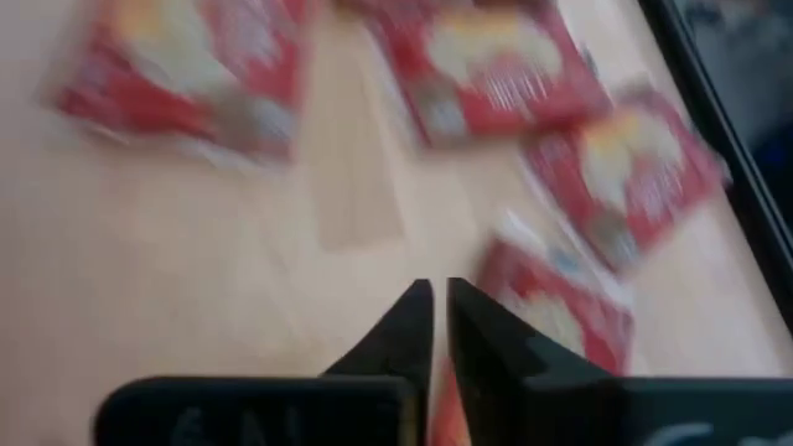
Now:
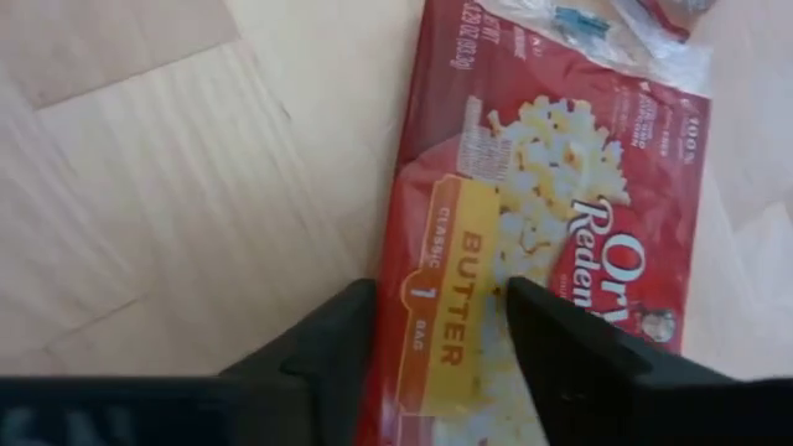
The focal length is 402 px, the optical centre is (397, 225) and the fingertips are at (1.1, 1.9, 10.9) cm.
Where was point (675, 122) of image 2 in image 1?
[613, 322]
